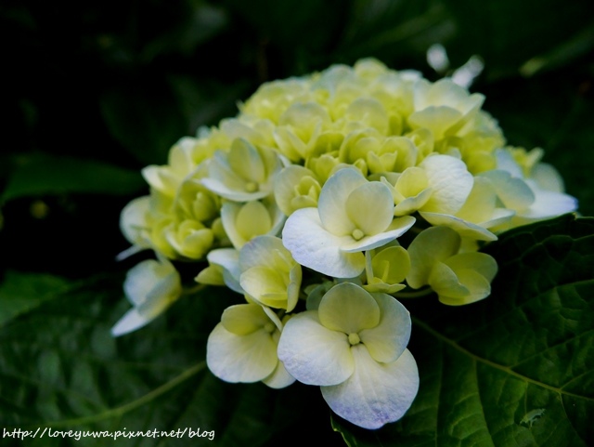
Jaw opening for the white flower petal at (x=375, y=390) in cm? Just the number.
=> 2.1
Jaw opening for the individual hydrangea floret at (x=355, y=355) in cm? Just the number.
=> 3.1
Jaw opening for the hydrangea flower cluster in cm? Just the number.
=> 11.4
